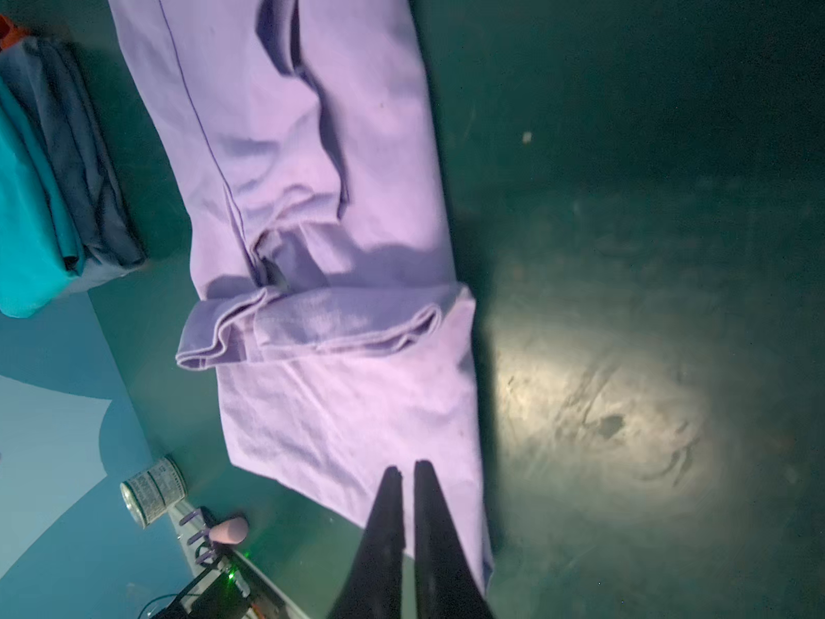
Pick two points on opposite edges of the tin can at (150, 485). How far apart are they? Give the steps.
True span ≈ 6.7 cm
Opposite edges: (142, 472), (166, 510)
Span in pixels = √((166 - 142)² + (510 - 472)²) = 45 px
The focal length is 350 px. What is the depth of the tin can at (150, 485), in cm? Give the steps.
Distance from the camera = focal length × true span / span in pixels = 350 × 6.7 / 45 = 52.1 cm
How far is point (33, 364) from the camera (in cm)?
53.0
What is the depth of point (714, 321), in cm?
10.9
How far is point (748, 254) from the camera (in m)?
0.100
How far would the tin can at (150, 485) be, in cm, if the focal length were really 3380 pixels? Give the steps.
Distance from the camera = focal length × true span / span in pixels = 3380 × 6.7 / 45 = 503.2 cm
